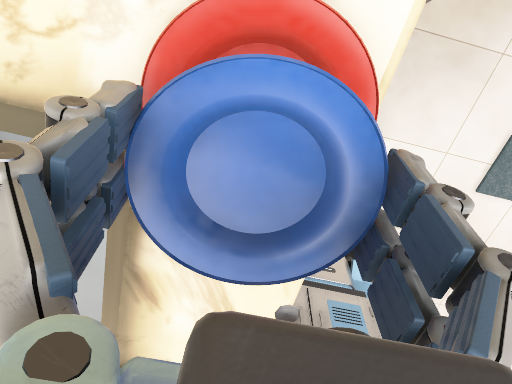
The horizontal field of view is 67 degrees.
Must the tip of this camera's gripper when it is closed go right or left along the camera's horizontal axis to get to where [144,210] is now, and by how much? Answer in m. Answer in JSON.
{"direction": "left", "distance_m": 0.045}

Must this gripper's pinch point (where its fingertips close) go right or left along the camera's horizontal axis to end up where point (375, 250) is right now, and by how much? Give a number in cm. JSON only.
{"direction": "right", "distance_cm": 4.5}

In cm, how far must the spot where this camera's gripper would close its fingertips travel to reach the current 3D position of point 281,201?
1.7

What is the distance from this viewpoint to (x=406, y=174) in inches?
5.38

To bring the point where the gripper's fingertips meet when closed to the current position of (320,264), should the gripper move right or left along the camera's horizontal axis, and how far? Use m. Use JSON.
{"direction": "right", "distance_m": 0.028}

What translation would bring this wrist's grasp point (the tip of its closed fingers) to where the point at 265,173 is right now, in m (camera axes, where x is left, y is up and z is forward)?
(-0.004, 0.004, 0.005)

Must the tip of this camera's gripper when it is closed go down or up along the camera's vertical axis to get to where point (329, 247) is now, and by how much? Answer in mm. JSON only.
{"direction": "down", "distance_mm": 27}

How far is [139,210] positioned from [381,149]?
0.096 metres

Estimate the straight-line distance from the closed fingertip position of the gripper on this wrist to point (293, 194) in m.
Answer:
0.019

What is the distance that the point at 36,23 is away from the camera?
0.594ft

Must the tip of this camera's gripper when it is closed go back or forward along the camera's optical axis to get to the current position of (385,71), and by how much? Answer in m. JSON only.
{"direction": "forward", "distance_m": 0.041}

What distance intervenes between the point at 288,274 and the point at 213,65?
0.310ft

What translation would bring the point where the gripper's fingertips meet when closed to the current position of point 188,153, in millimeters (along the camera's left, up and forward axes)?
(26, 12, 0)

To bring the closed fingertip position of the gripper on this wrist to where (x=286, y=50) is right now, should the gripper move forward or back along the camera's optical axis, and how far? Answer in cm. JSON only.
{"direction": "forward", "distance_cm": 3.1}

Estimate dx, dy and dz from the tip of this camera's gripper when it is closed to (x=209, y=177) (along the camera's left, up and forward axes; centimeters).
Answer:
(1.9, 0.3, 0.6)

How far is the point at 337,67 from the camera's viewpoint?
17.7cm

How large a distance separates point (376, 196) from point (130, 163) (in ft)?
0.309

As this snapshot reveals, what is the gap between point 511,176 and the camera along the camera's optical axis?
1202 mm

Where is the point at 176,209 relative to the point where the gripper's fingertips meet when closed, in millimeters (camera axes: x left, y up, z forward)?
(32, -10, 6)

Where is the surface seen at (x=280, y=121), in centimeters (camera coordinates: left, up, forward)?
(-0.9, 2.6, 14.3)
